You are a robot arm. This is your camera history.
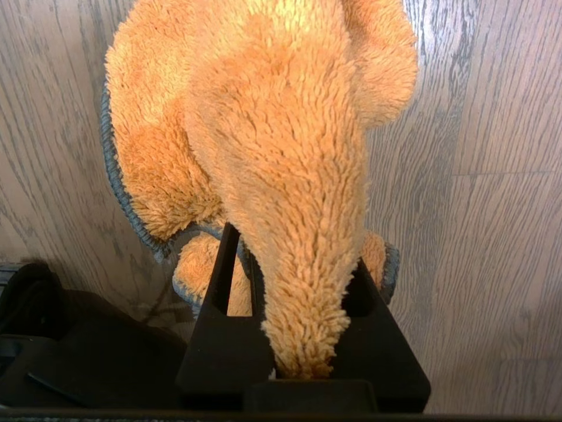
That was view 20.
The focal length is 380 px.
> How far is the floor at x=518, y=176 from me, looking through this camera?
About 46.6 centimeters.
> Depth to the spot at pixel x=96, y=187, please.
About 46.4 centimeters.
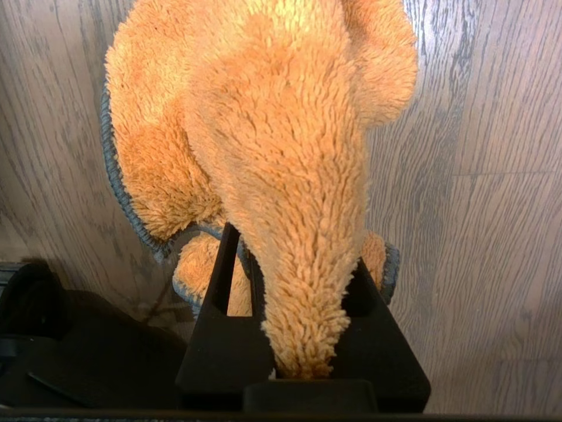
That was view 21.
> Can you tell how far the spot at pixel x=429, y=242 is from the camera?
About 49.7 centimeters.
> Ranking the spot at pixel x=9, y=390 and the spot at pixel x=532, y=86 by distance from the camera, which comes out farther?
The spot at pixel x=532, y=86.
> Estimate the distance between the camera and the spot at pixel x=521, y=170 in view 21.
About 46.4 centimeters.
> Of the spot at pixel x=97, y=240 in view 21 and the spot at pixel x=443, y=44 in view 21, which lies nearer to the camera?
The spot at pixel x=443, y=44 in view 21.
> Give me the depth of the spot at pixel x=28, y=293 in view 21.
About 44.9 centimeters.
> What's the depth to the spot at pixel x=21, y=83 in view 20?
About 41.1 centimeters.
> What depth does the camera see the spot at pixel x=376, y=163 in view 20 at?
About 45.5 centimeters.
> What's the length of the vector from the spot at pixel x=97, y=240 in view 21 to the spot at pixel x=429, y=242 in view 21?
About 44.1 centimeters.
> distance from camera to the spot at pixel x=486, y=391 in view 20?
About 61.6 centimeters.
